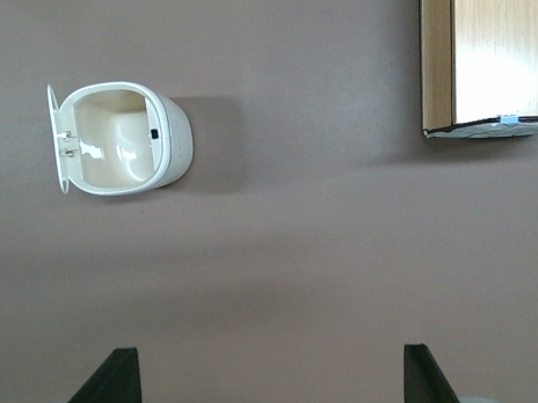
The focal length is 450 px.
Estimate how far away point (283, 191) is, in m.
0.65
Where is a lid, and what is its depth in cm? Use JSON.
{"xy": [58, 130], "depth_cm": 51.3}
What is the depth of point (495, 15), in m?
0.47
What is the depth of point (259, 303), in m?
0.66
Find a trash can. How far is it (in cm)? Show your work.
Location: (122, 136)
Edge pixels: (55, 142), (190, 134)
Apparent span = √((190 − 55)² + (142 − 134)²) = 135 px
True span ≈ 16.4 cm
Distance = focal length × true span ÷ apparent span = 450 × 16.4 ÷ 135 = 54.7 cm
